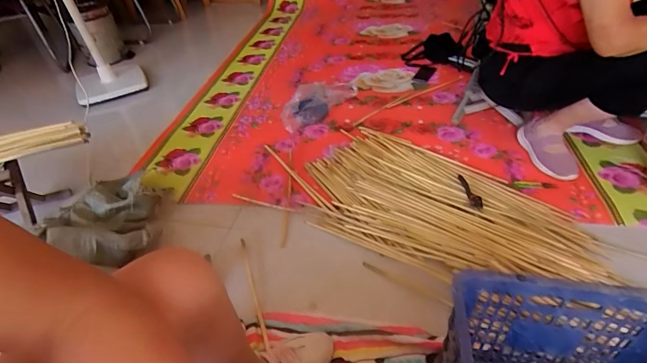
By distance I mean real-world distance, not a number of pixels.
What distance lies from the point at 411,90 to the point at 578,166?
28.22 inches

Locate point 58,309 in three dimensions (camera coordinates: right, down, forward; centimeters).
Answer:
(-18.8, 9.1, 25.2)

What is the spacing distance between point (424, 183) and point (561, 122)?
46.0 centimetres

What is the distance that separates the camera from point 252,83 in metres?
1.76

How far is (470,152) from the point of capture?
4.057 ft

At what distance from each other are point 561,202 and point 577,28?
461 millimetres

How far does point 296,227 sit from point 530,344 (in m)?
0.63

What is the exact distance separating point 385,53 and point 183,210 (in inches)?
52.96

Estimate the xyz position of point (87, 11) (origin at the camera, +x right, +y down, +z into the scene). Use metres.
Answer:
(-1.262, -0.907, 1.899)

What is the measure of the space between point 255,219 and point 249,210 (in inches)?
1.80

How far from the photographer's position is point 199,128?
4.899 feet

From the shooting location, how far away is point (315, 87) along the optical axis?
5.003 feet

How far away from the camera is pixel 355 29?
2350mm

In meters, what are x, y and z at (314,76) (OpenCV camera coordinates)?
(-0.046, -0.540, 1.829)

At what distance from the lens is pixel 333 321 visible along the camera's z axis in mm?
815

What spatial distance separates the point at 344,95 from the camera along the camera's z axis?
5.030ft

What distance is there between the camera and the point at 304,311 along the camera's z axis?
840 millimetres

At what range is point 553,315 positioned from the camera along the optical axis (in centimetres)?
56.0

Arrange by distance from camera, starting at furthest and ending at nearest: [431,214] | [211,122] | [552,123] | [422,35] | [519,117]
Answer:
[422,35] > [211,122] > [519,117] > [552,123] > [431,214]

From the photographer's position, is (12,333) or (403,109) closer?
(12,333)

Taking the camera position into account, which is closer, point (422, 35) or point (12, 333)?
point (12, 333)

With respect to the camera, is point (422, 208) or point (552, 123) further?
point (552, 123)

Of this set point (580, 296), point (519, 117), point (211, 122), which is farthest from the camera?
point (211, 122)
